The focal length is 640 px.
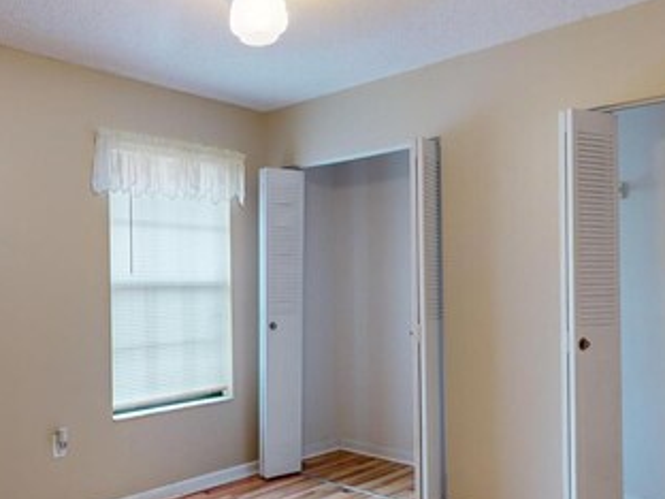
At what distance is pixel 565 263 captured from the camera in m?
3.00

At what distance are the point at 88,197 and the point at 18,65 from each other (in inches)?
28.6

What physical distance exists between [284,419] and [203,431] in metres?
0.56

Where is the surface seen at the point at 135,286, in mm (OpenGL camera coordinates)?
(-1116, -210, -3462)

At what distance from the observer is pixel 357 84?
389 cm

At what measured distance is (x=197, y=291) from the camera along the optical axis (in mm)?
3822

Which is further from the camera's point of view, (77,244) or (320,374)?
(320,374)

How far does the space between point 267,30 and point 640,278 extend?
101 inches

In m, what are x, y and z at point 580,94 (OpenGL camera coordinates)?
(1.08, 0.69, -3.17)

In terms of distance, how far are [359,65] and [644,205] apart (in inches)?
65.5

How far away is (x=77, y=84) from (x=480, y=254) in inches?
88.9

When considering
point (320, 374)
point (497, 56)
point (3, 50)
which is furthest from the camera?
point (320, 374)

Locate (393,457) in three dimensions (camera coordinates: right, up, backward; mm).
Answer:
(400, -1469, -4595)

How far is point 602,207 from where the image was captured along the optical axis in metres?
3.06

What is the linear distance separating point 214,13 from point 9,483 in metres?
2.35

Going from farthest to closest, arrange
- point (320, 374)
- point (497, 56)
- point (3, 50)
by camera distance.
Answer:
point (320, 374)
point (497, 56)
point (3, 50)

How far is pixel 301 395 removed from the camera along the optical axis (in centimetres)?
430

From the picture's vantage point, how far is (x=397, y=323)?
4.63 metres

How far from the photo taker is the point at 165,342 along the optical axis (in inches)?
143

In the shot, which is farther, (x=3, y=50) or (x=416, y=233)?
(x=416, y=233)

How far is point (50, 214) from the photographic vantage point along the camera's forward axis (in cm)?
304

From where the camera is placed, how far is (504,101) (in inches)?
133
